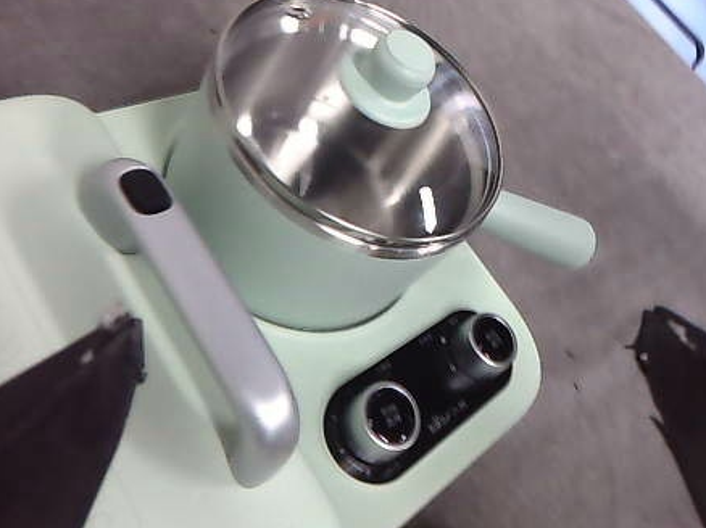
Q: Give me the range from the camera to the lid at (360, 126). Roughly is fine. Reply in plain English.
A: The depth at the lid at (360, 126) is 33cm.
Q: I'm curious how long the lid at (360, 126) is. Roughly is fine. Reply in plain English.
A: In the real world, the longest dimension of the lid at (360, 126) is about 15cm.
